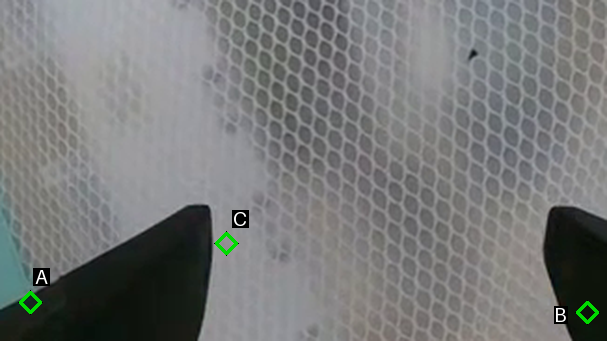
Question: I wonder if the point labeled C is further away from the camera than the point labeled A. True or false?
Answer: true

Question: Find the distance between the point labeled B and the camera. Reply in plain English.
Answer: Along the camera's viewing axis, the point labeled B is 8.3 cm out.

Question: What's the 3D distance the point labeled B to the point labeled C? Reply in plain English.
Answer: The distance from the point labeled B to the point labeled C is 10.0 cm.

